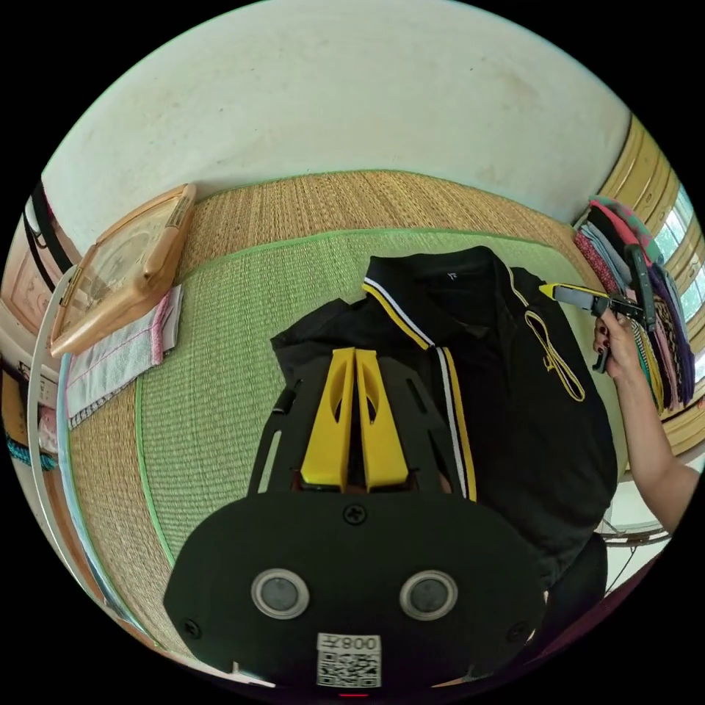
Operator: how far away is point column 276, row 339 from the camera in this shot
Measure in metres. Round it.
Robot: 0.33 m
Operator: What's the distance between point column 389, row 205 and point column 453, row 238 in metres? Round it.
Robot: 0.22 m
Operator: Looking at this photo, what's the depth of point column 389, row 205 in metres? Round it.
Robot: 0.53 m
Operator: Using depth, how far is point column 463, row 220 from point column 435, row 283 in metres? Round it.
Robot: 0.41 m
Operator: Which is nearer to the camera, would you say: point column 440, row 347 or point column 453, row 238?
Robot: point column 440, row 347
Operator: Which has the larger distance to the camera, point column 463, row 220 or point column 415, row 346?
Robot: point column 463, row 220
